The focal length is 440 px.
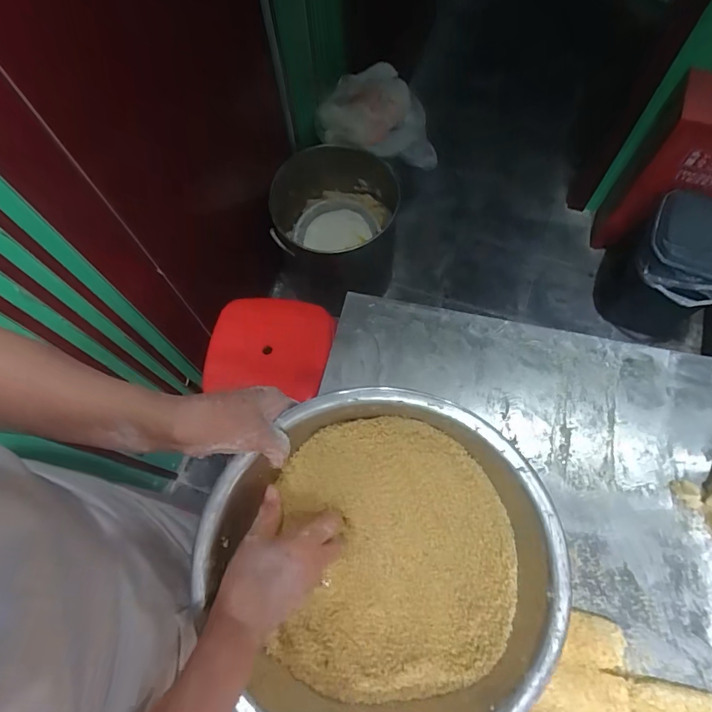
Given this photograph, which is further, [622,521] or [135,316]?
[135,316]

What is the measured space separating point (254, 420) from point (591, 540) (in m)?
0.463

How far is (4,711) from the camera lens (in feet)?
0.643

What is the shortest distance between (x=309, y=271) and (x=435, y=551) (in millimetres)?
1093

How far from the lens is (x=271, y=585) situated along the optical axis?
38.1cm

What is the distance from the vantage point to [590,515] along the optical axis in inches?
22.69

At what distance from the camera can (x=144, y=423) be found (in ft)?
1.209

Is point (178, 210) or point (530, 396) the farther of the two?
point (178, 210)

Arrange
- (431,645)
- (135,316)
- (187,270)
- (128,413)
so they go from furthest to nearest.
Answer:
(187,270)
(135,316)
(431,645)
(128,413)

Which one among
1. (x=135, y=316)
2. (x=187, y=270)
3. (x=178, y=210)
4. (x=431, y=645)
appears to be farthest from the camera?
(x=187, y=270)

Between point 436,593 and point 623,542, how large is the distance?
10.75 inches

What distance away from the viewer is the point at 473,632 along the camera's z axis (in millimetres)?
444

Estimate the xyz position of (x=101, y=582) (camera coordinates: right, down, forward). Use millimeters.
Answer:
(-184, 164, 322)

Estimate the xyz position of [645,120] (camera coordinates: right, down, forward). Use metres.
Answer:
(0.920, -0.746, 1.407)

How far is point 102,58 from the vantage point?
916 mm

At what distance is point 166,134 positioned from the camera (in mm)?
1022

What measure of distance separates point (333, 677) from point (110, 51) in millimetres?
1144

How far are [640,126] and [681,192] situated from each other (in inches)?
10.65

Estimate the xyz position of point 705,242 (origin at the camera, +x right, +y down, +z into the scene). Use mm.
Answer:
(955, -309, 1210)

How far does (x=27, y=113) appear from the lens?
2.018 feet

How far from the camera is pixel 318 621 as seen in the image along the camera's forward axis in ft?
1.540

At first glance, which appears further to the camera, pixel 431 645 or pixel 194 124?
pixel 194 124

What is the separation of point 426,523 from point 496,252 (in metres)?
1.513
